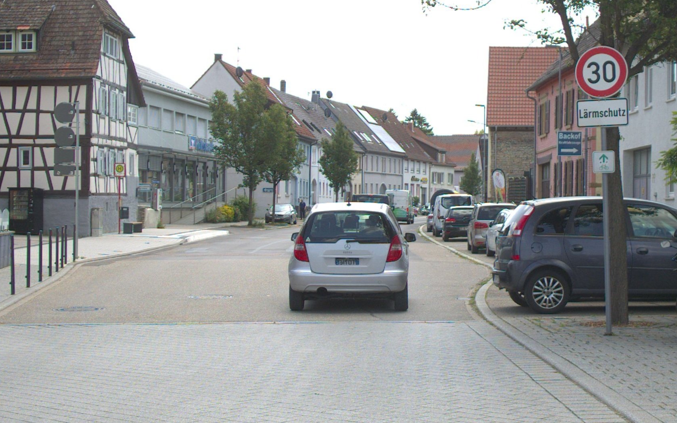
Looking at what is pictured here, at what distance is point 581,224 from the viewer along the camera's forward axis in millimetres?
19183

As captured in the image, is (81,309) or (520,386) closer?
(520,386)

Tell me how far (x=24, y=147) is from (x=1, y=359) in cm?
4403

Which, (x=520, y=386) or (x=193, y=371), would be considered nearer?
(x=520, y=386)

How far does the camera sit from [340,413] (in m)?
10.3

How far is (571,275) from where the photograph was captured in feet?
63.1

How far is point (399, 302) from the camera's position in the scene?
1974 cm

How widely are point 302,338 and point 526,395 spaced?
215 inches

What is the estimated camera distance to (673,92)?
138 ft

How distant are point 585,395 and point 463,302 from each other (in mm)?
10974

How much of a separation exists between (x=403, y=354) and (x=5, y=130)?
150ft

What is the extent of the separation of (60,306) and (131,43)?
41641 millimetres

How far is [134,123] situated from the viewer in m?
62.2

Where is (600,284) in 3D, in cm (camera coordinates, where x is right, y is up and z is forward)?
(363, -101, 1908)

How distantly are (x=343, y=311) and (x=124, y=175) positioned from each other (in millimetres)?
41377

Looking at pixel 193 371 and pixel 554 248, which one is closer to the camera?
pixel 193 371

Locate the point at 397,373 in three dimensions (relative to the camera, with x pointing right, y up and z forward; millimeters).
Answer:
(549, -1491, 12762)

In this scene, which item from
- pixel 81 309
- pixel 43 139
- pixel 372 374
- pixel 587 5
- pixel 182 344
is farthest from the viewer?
pixel 43 139

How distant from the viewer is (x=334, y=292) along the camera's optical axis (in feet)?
64.8

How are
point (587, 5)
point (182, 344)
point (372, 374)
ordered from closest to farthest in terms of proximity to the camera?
point (372, 374), point (182, 344), point (587, 5)

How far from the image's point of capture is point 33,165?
57.1 metres

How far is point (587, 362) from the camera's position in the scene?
43.4ft

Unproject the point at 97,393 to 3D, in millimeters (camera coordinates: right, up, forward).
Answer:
(-1994, -1495, 11419)
